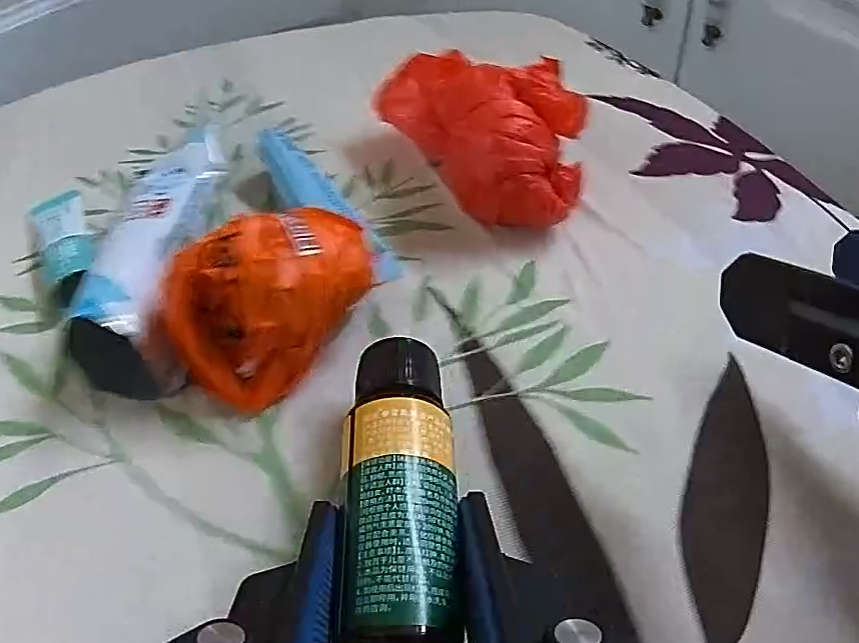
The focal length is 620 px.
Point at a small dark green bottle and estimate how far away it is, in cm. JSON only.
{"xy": [396, 597], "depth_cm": 9.6}
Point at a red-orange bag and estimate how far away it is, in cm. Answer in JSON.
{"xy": [491, 128], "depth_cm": 17.9}
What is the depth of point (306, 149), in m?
0.24
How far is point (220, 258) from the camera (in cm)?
13.3
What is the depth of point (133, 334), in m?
0.14
